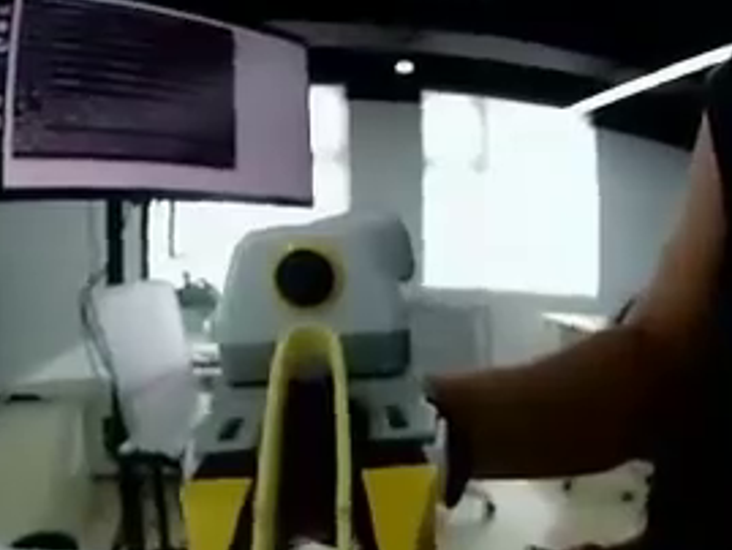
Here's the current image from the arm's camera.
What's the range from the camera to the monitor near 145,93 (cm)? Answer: Approximately 81 centimetres.
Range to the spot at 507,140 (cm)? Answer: It's about 482 centimetres away.
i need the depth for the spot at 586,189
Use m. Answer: It's 4.89 metres away.
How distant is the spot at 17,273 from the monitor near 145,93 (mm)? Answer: Around 4232 millimetres, point to point.
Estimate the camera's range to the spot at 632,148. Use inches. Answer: That's 193 inches.
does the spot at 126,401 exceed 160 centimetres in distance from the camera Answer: No.
